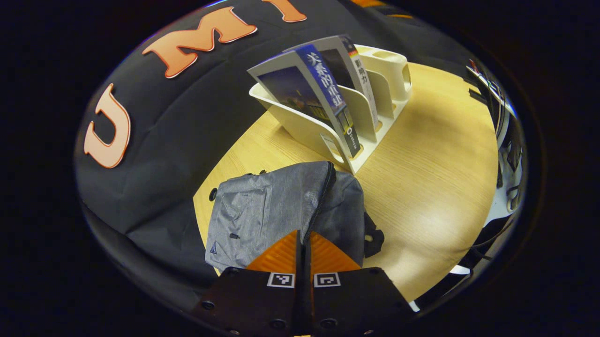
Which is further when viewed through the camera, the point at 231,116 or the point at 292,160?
the point at 231,116

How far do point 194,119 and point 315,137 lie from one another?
17.66 inches

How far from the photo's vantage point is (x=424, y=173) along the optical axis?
20.8 cm

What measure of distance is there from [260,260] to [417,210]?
0.836 feet

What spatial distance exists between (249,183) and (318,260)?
0.31 m

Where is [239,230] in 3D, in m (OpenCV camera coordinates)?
(-0.134, 0.152, 0.297)

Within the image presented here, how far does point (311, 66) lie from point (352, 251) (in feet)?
0.94

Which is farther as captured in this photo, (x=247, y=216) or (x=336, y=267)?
(x=247, y=216)

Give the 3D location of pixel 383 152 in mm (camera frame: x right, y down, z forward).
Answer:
(174, -43, 270)

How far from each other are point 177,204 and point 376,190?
79.4 centimetres

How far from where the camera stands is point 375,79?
0.21m

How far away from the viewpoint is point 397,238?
0.19m

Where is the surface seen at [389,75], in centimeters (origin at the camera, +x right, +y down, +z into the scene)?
(20.7, -24.9, 22.3)

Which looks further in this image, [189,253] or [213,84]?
[189,253]

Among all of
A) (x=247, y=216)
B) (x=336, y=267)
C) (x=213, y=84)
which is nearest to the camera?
(x=336, y=267)

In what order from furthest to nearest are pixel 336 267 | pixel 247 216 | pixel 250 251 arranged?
pixel 247 216 > pixel 250 251 > pixel 336 267

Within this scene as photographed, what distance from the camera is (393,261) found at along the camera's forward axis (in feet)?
0.55

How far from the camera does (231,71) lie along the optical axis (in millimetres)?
379

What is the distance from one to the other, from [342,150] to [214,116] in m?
0.49

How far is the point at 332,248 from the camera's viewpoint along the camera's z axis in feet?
0.33

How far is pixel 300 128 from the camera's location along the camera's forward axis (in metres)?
0.26

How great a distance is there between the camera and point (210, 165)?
0.57 meters

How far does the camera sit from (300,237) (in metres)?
0.12
